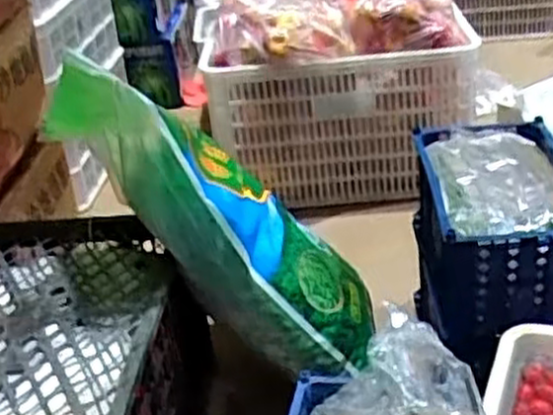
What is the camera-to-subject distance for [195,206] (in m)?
1.069

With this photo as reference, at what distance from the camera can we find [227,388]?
1.358 metres

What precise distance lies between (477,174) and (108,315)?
22.10 inches

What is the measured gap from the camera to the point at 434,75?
169.9cm

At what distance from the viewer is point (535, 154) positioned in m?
1.175

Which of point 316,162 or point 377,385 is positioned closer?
point 377,385

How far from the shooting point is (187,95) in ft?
8.308

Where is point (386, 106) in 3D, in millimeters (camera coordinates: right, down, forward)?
(240, -220, 1711)

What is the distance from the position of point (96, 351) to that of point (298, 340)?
0.922ft

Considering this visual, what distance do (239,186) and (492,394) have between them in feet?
1.467

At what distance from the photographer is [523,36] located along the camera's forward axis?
8.686ft

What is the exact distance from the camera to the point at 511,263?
40.28 inches

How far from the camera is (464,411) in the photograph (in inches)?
31.90

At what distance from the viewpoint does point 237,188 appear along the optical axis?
1118 millimetres

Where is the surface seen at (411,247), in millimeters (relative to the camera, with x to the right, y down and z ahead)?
(287, 85, 1669)

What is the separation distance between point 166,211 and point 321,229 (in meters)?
0.661

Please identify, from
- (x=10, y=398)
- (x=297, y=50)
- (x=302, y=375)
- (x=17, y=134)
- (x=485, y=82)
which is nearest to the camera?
(x=10, y=398)

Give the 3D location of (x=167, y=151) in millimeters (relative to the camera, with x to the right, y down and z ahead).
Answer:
(-141, -72, 1035)

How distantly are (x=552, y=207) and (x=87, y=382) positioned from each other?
0.638m

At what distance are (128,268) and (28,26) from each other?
62.1 centimetres

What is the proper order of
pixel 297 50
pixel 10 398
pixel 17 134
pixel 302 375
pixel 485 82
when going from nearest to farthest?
pixel 10 398
pixel 302 375
pixel 17 134
pixel 297 50
pixel 485 82

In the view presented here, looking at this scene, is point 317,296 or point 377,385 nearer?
point 377,385

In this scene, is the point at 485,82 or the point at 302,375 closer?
the point at 302,375
